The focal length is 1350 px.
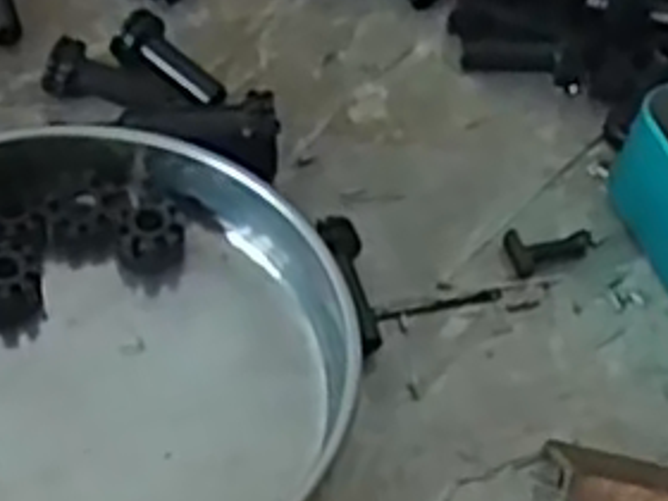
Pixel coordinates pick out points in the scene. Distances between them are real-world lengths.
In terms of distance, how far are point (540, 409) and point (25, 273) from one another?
0.465 ft

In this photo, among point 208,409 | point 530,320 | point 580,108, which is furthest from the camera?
point 580,108

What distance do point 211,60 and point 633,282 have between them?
0.486 ft

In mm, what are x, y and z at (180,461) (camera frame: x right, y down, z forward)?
(-38, 53, 336)

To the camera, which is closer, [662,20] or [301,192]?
[301,192]

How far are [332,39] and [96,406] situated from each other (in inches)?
6.49

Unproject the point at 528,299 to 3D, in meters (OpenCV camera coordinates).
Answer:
(0.055, 0.014, 0.387)

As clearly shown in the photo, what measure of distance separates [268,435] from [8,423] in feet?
0.218

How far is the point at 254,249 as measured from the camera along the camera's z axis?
14.72 inches

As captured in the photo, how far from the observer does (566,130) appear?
0.435 meters

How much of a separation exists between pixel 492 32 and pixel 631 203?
8.4cm

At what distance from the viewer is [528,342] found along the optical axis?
37.6 centimetres

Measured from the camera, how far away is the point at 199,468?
1.097 feet

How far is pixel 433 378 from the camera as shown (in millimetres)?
364

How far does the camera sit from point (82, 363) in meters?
0.355

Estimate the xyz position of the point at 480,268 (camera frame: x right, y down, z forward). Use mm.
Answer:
(42, 5, 391)

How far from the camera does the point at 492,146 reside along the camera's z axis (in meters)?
0.425

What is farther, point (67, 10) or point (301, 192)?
point (67, 10)

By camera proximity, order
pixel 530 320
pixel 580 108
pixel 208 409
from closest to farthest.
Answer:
pixel 208 409
pixel 530 320
pixel 580 108

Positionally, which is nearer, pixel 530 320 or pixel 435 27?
pixel 530 320

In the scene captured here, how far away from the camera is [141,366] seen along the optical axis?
1.167 ft

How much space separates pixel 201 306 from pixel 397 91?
11.0 cm

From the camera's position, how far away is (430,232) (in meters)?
0.399
